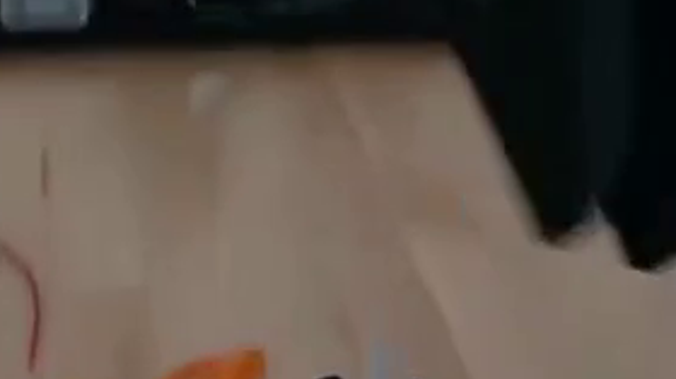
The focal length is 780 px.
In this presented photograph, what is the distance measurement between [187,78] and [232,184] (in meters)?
0.099

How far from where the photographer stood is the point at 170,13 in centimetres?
48.4

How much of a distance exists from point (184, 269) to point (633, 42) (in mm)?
270

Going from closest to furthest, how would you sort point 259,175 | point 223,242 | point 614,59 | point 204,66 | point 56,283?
1. point 614,59
2. point 56,283
3. point 223,242
4. point 259,175
5. point 204,66

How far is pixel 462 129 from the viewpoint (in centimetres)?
46.6

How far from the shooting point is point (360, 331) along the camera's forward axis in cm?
33.6

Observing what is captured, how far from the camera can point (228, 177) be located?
404 mm

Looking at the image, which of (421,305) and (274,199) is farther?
(274,199)

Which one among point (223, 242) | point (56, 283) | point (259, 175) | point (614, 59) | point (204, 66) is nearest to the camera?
point (614, 59)

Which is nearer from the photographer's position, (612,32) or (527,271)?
(612,32)

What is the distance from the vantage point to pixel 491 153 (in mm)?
451

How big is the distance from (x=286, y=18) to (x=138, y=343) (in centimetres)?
25.6

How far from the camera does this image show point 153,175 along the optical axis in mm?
398

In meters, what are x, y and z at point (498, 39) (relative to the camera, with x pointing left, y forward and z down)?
(-0.027, 0.136, -0.025)

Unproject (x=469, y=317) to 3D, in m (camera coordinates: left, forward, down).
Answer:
(-0.059, 0.352, 0.058)

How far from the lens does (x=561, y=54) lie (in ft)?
0.391

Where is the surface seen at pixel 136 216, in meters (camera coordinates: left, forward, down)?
(0.097, 0.375, 0.013)

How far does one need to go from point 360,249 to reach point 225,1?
0.693 feet

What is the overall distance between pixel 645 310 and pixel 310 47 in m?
0.263

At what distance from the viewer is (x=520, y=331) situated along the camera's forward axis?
34.8cm

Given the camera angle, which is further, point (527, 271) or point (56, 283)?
point (527, 271)

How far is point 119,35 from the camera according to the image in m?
0.475

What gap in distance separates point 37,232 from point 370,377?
0.551 feet
